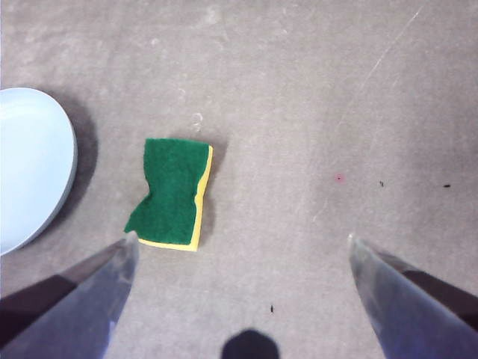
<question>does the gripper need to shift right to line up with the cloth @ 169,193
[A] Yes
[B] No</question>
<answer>[B] No</answer>
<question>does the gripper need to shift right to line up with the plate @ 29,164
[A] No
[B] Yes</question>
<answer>[A] No</answer>
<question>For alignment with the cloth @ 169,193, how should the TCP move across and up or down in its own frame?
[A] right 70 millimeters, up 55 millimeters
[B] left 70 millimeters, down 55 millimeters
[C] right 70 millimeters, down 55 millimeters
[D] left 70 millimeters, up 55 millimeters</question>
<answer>[B] left 70 millimeters, down 55 millimeters</answer>
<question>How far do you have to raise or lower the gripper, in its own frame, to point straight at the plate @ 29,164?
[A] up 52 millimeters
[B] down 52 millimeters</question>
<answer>[B] down 52 millimeters</answer>
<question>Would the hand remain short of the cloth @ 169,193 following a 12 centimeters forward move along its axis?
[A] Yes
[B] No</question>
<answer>[A] Yes</answer>
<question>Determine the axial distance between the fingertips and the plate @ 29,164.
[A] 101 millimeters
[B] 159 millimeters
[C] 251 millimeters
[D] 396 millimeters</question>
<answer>[C] 251 millimeters</answer>
